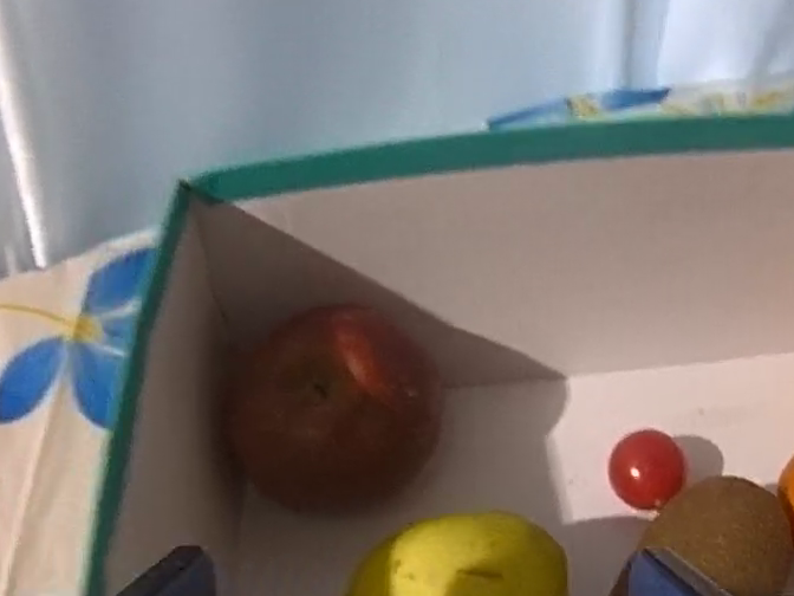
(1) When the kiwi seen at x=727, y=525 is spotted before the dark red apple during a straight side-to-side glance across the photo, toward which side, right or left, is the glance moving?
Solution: left
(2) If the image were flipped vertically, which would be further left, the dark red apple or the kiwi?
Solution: the dark red apple
